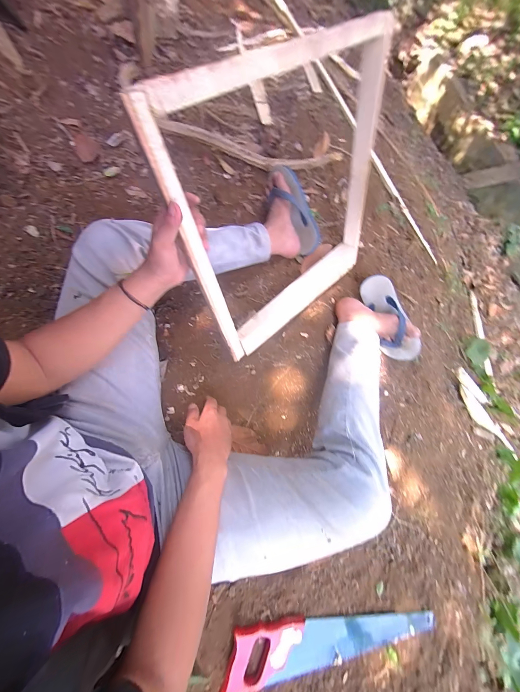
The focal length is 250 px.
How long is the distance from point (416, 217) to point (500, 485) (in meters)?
1.448

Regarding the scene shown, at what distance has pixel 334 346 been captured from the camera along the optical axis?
1.921 feet

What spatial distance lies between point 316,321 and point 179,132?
0.665 metres

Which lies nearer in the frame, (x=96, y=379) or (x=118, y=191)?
(x=96, y=379)

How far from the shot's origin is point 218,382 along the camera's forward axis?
1.930 feet

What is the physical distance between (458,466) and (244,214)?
3.845ft

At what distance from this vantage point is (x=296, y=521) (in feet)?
1.249

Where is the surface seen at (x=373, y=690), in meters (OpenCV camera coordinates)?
(0.228, 0.682, 0.536)

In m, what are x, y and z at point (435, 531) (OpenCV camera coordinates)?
(0.463, 0.481, 0.678)

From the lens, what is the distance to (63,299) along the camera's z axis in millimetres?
416

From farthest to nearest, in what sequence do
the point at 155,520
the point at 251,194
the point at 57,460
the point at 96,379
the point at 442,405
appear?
the point at 442,405 → the point at 251,194 → the point at 96,379 → the point at 155,520 → the point at 57,460

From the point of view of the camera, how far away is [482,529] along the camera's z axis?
103.4cm

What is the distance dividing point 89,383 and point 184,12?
143.9 centimetres

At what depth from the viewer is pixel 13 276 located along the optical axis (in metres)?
0.532

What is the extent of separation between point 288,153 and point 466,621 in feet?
4.582

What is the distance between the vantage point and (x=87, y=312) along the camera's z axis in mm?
359

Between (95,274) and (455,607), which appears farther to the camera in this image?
(455,607)

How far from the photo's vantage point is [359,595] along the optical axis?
1.831ft

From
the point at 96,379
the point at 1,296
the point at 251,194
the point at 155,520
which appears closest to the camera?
the point at 155,520

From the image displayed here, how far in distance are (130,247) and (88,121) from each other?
542 mm

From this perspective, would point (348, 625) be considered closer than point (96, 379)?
No

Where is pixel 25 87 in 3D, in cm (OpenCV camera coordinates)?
(-55.1, -61.3, 58.8)

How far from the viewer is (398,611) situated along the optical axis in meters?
0.582
